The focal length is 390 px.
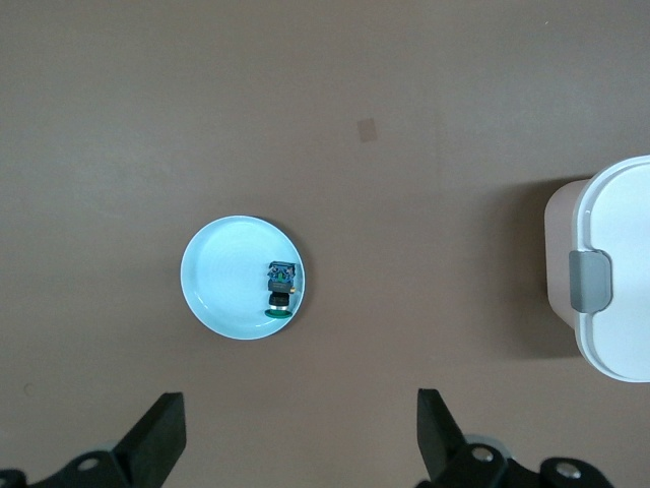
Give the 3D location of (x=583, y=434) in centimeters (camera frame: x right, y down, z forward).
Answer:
(38.0, 27.7, 58.0)

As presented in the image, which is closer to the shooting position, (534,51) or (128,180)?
(534,51)

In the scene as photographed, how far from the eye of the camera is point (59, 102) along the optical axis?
22.74 inches

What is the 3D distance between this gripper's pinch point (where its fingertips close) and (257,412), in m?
0.510

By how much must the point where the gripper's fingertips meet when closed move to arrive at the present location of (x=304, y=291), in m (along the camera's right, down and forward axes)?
(-0.025, 0.001, 0.421)

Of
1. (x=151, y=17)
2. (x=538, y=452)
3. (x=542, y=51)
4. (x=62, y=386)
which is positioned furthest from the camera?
(x=62, y=386)

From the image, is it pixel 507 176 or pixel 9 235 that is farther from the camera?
pixel 9 235

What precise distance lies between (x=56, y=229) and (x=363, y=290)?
484 mm

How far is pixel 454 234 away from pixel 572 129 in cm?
20.5

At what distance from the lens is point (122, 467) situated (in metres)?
0.108

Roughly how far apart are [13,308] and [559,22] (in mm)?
908

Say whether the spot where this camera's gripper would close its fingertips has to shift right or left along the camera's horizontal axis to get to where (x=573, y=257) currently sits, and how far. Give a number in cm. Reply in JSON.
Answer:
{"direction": "right", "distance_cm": 26.5}

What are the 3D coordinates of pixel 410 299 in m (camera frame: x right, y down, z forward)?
(0.120, 0.074, 0.574)

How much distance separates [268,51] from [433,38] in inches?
8.78

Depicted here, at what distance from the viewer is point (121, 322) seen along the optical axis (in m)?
0.621

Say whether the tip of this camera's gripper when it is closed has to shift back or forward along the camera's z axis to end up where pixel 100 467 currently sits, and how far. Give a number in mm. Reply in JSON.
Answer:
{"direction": "back", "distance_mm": 63}

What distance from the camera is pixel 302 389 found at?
61.0cm

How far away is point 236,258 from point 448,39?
422 millimetres

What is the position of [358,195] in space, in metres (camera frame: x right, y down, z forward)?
(0.042, -0.075, 0.559)

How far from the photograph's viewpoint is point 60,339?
0.635m

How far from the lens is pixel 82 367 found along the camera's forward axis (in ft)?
2.096

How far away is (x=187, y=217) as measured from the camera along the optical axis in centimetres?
58.6

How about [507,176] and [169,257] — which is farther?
[169,257]

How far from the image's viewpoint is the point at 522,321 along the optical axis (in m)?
0.564

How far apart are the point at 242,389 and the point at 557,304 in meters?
0.471

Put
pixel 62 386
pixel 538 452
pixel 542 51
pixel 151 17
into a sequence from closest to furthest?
pixel 542 51
pixel 151 17
pixel 538 452
pixel 62 386

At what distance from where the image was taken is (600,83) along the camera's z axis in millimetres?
510
